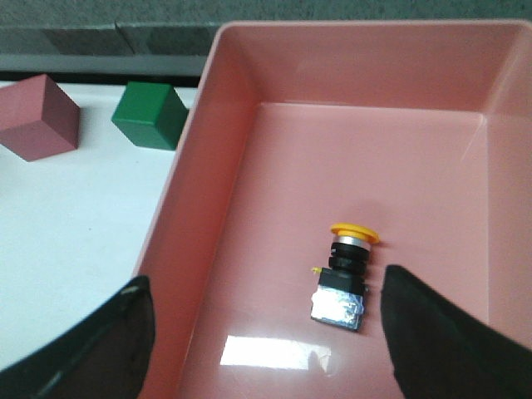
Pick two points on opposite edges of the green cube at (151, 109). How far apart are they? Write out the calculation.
True span ≈ 6.7 cm
Edges: (139, 145), (160, 84)
Span in the image = sqrt((160 - 139)^2 + (145 - 84)^2) = 65 px
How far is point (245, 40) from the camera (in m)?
0.341
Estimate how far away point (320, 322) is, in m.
0.302
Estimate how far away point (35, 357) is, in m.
0.074
